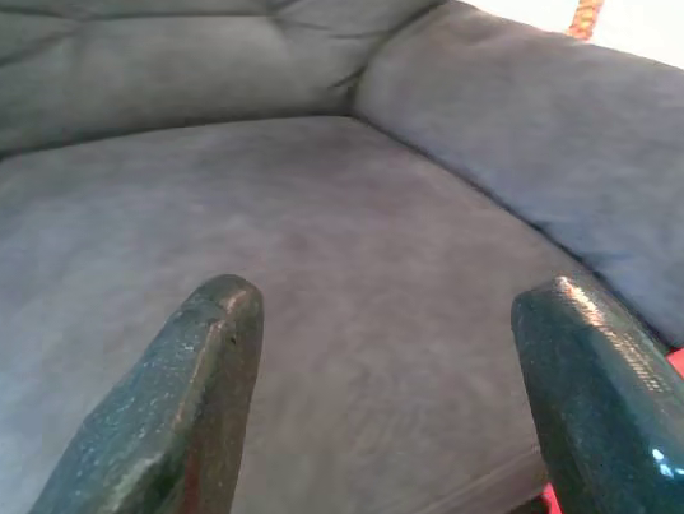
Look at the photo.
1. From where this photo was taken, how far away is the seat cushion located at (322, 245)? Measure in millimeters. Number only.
428
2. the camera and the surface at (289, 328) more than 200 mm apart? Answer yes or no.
Yes.
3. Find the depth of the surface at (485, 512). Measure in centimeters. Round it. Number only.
35
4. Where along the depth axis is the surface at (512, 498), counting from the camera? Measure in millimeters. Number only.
355
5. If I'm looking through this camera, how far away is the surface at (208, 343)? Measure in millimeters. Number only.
71
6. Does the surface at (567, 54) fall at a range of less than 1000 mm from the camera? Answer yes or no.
Yes.
